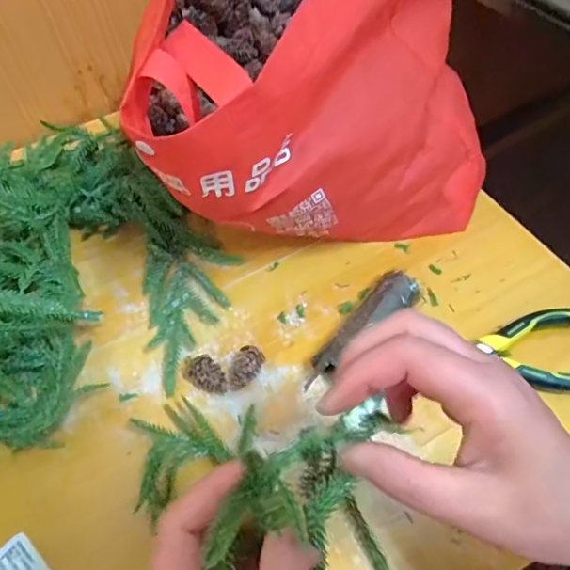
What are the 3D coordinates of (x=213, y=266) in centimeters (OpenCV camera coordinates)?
(-6.6, -1.7, 49.0)

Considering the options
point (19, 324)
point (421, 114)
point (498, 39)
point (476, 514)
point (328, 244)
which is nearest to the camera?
point (476, 514)

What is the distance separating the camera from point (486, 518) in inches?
7.59

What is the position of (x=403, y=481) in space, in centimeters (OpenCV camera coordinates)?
(4.5, 7.5, 20.2)

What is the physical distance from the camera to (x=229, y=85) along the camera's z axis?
0.970 feet

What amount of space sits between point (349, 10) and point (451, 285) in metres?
0.239

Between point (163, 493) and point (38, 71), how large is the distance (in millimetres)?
469

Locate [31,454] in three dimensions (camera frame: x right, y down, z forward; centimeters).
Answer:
(-19.2, 12.8, 39.9)

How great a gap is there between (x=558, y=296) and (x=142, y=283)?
0.364m

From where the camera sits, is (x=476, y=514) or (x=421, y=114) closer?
(x=476, y=514)

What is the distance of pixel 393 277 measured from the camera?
442mm

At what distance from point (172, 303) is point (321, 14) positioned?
253 mm

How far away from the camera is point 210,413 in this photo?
40.7 centimetres

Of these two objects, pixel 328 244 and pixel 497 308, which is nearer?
pixel 497 308

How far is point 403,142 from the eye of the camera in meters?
0.426

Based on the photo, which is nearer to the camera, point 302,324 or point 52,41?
point 302,324

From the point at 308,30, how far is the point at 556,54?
47.3 centimetres

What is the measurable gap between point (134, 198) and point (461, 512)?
1.281 feet

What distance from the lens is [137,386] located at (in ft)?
1.390

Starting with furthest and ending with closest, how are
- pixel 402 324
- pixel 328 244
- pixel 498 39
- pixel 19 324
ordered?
1. pixel 498 39
2. pixel 328 244
3. pixel 19 324
4. pixel 402 324

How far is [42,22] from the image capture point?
0.544 m

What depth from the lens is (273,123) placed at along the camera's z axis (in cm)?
33.6

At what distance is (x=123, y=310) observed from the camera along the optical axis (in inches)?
18.43
